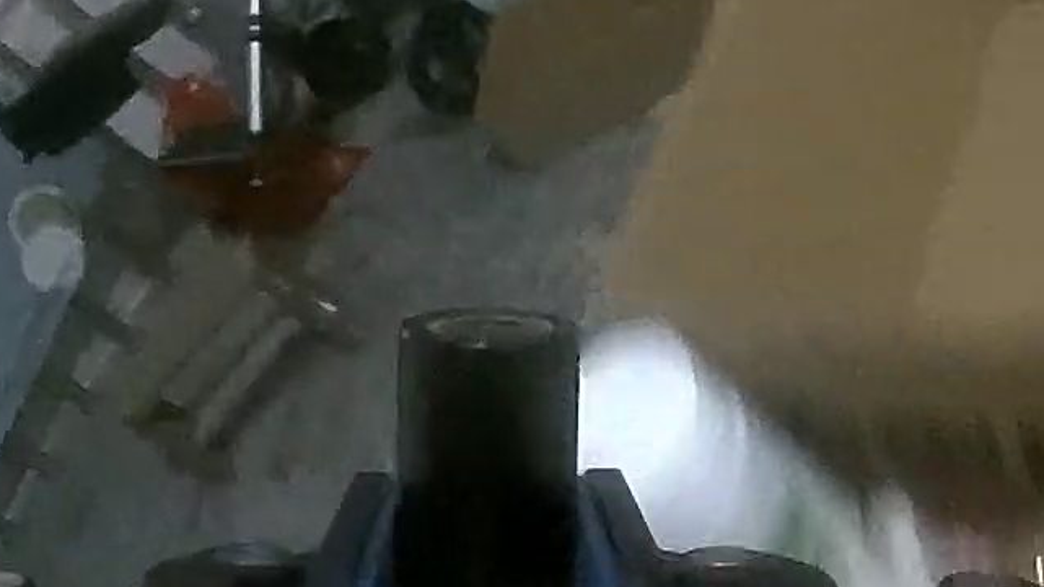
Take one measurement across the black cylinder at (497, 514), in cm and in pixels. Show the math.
Physical size ~ 1.8 cm
Edge pixels: (394, 512), (573, 517)
Size in pixels = sqrt((573 - 394)**2 + (517 - 512)**2) = 179 px
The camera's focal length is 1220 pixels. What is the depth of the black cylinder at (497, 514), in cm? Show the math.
Depth = focal length * physical size / size in pixels = 1220 * 1.8 / 179 = 12.3 cm
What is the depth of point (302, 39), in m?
2.11
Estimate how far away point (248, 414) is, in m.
1.71
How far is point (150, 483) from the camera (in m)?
1.82
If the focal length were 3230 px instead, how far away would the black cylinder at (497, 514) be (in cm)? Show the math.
Depth = focal length * physical size / size in pixels = 3230 * 1.8 / 179 = 32.5 cm
